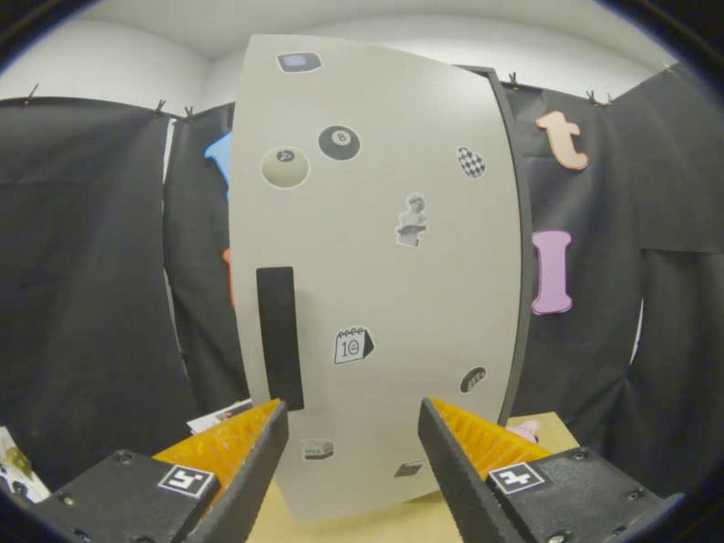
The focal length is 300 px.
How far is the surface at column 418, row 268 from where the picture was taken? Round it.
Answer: 31cm
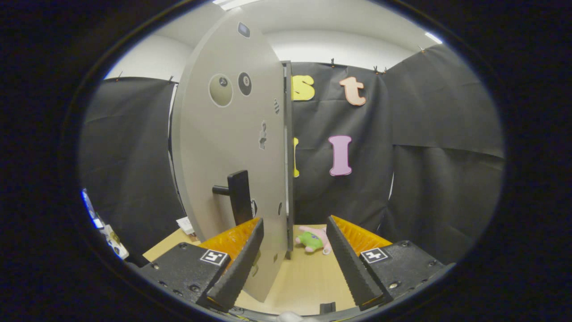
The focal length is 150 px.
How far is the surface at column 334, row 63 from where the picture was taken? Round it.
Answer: 86cm
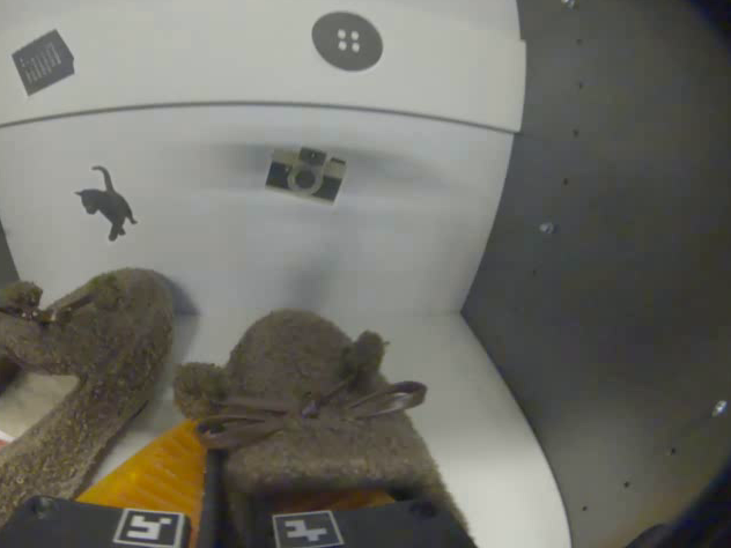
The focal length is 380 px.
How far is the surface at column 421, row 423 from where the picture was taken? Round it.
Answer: 20cm
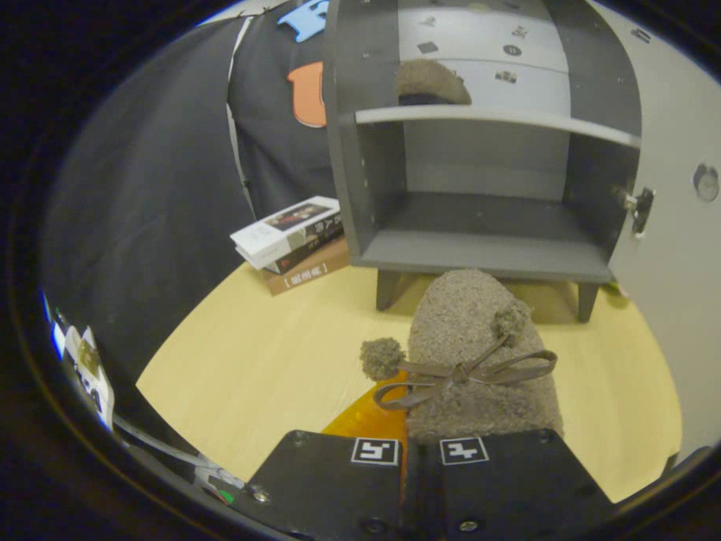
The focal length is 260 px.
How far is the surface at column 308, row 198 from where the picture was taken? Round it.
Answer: 84cm
